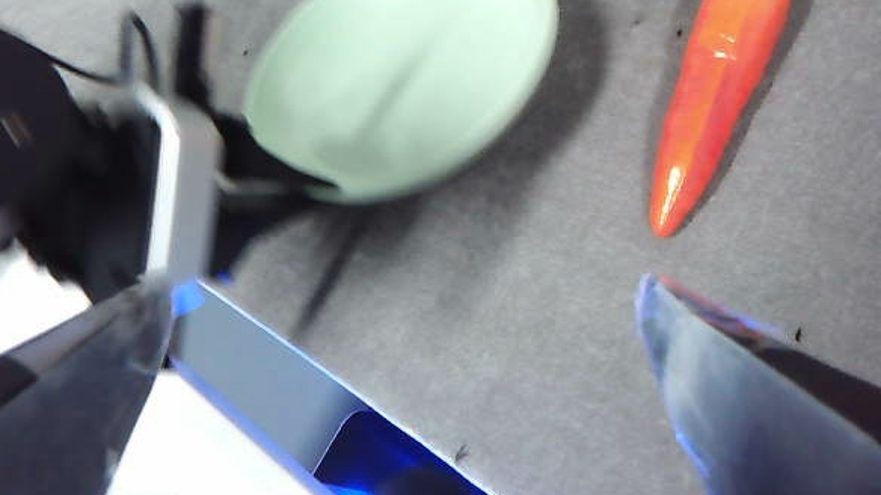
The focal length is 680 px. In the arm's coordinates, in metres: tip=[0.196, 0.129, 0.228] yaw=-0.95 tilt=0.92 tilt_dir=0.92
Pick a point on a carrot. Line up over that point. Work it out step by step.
Carrot: pixel (745, 6)
Spot straight below the gripper: (577, 432)
Gap right in the picture: about 0.104 m
Gap up in the picture: about 0.179 m
Picture right, in the arm's axes = (cos(yaw), sin(yaw)) = (cos(-0.95), sin(-0.95)) = (0.582, -0.813)
Picture up, in the arm's axes = (-sin(yaw), cos(yaw)) = (0.813, 0.582)
Move = gap right * picture right + gap up * picture up = 0.104 * (0.582, -0.813) + 0.179 * (0.813, 0.582) = (0.206, 0.020) m
Target = tip + move = (0.196, 0.129) + (0.206, 0.020) = (0.402, 0.149) m
Length of the move = sqrt(0.206^2 + 0.020^2) = 0.207 m
Lined up to begin with (within 0.02 m)? 0.207 >= 0.02, so no
